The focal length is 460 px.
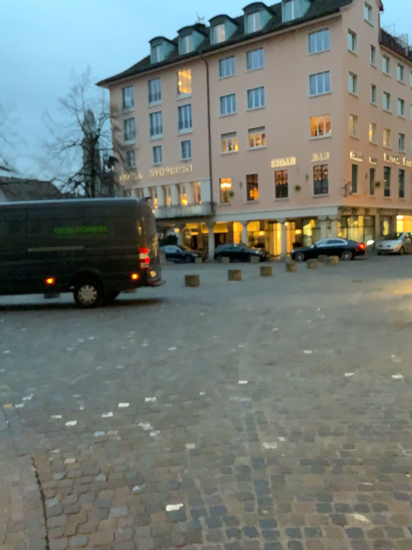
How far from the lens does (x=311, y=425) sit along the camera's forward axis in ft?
11.5

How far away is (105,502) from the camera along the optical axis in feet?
8.34

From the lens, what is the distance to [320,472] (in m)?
2.76

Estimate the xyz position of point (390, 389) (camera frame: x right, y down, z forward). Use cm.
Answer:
(170, 110, 423)

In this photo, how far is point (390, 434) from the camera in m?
3.27

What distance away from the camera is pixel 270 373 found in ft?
16.1

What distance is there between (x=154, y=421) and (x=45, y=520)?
140cm

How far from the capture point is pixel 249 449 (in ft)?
10.3

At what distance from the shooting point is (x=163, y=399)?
4277mm

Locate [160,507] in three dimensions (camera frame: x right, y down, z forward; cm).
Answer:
(-24, 127, 247)

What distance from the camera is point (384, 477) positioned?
8.82 ft

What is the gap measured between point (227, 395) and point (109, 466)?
1.56m

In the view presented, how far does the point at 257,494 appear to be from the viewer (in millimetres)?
2551

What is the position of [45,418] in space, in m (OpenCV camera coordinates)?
(-1.37, 1.28, 3.95)
